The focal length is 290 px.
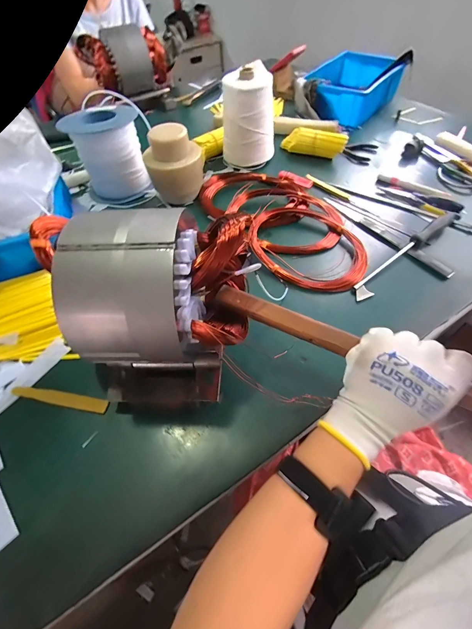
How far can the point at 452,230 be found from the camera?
52.0 centimetres

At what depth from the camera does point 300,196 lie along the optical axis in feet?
1.866

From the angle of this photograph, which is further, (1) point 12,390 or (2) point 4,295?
(2) point 4,295

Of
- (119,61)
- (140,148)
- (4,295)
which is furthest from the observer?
(119,61)

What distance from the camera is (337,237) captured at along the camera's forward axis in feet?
1.680

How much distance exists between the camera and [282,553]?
0.220m

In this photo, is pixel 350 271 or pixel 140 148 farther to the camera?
pixel 140 148

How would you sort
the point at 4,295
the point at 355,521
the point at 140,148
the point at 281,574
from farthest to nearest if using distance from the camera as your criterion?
the point at 140,148 > the point at 4,295 > the point at 355,521 > the point at 281,574

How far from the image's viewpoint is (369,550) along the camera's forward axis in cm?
28.1

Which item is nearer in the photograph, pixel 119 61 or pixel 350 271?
pixel 350 271

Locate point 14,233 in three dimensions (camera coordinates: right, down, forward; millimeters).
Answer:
(-363, -134, 467)

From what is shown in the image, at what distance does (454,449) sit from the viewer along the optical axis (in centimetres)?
101.5

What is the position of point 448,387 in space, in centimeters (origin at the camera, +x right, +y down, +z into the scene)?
(17.0, 5.8, 22.8)

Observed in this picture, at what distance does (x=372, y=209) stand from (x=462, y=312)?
263 mm

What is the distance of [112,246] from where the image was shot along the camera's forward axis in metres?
0.233

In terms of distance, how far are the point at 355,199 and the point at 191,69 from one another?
8.062 ft

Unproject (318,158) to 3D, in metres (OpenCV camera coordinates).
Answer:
(0.204, -0.385, 0.696)

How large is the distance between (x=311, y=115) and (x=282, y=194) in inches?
14.71

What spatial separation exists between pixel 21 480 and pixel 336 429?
341 millimetres

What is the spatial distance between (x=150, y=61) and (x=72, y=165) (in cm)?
41.9

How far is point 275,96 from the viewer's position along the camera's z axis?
0.919 metres

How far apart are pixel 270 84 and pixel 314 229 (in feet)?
0.998

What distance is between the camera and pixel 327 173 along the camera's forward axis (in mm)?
702
